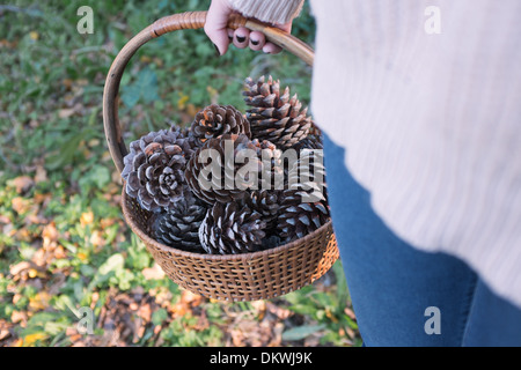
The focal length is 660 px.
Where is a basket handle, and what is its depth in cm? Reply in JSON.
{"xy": [168, 28], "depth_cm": 79.9}
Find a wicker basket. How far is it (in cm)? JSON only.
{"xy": [207, 266], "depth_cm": 80.1}
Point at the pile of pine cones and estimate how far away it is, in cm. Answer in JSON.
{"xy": [249, 194], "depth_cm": 84.2}
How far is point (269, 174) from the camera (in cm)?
82.6
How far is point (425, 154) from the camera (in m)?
0.570
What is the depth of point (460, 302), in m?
0.638
